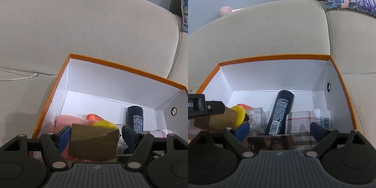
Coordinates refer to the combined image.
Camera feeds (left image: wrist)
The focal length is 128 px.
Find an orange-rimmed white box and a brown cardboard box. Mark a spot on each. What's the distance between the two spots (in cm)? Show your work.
Orange-rimmed white box: at (130, 69), depth ≈ 25.9 cm
Brown cardboard box: at (93, 142), depth ≈ 12.8 cm
Gap in the image plane ≈ 13.0 cm
Depth gap = 25.9 - 12.8 = 13.1 cm
Distance = √(gap in the image plane² + depth gap²) = √(13.0² + 13.1²) = 18.5 cm
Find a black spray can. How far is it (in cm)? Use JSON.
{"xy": [135, 118], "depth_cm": 28.6}
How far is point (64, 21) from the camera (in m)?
0.313
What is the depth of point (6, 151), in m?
0.062
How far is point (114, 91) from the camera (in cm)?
31.7
